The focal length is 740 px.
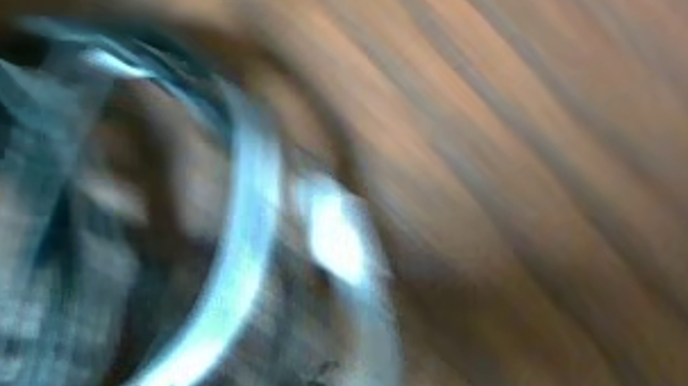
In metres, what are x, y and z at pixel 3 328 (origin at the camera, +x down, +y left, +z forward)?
(0.028, 0.071, 0.145)

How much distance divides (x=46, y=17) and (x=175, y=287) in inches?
2.58

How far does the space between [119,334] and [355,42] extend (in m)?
0.074

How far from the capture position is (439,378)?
0.454 feet

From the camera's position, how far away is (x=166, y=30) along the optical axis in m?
0.148

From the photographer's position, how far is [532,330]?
13.7cm

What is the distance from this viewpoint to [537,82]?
0.460ft

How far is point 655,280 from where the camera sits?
0.446 feet

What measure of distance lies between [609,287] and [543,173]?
0.073 ft

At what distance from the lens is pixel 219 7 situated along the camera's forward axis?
14.8 cm

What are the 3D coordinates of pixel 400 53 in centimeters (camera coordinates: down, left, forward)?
(-2.6, -1.0, 14.3)

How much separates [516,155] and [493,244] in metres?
0.016

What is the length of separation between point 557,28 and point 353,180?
0.149 ft

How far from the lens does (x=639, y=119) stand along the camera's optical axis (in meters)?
0.138

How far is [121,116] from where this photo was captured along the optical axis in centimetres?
14.5

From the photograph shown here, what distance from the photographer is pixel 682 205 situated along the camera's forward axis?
13.6 centimetres

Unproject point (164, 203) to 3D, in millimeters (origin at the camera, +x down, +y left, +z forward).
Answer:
(2, 36, 144)

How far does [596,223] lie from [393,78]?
0.144 ft
